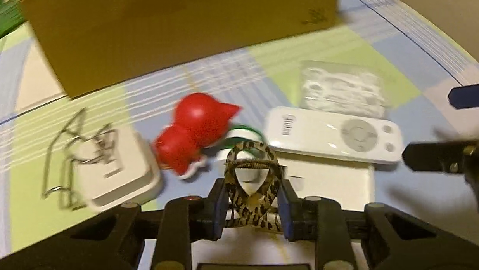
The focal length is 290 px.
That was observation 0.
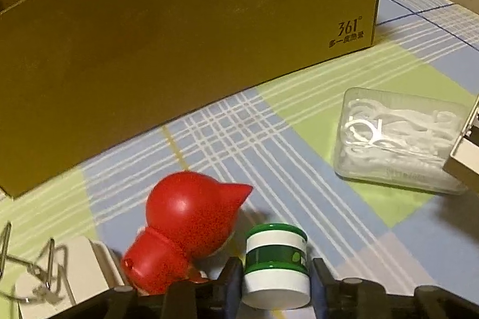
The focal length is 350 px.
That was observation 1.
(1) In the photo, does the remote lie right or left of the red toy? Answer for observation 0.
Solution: right
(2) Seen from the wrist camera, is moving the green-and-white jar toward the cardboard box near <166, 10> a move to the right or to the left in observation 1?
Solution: left
